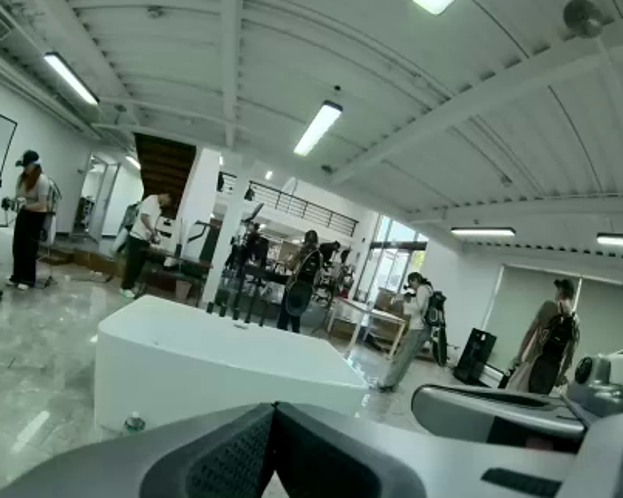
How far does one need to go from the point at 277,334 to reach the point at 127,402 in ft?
3.715

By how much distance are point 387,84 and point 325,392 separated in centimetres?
269.0

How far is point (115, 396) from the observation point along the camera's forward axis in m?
0.766

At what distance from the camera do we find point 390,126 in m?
2.772

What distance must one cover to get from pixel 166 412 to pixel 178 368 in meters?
0.281

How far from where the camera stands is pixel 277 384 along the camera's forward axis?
1042mm

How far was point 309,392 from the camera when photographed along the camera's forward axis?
43.26 inches

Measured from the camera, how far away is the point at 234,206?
405.8 centimetres

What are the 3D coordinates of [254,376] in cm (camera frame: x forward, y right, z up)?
(100.3, -26.9, -62.0)

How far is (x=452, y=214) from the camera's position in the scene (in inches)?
175.69

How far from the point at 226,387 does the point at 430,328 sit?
2.617 metres

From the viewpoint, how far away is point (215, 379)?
94.1 centimetres

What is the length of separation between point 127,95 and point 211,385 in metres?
4.142

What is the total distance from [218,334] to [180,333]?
287 millimetres

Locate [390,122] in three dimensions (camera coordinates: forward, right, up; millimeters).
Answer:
(2715, 959, 1521)

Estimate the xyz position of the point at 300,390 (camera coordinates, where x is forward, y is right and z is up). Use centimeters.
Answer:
(108.2, -4.0, -73.7)

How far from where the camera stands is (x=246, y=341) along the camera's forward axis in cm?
160.3

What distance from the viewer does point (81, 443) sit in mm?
568
